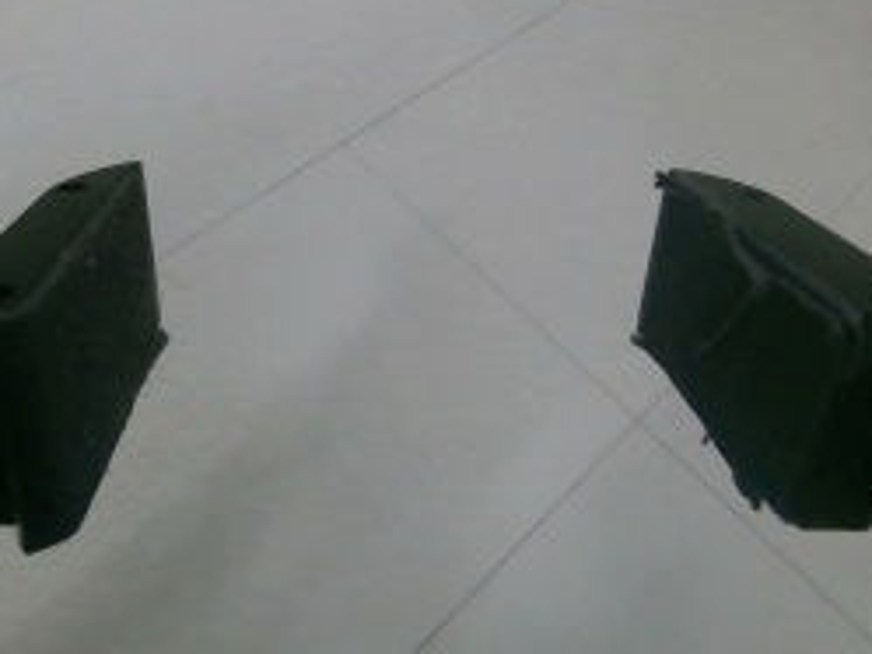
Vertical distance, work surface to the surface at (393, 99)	0 cm
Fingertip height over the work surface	5 cm
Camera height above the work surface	14 cm
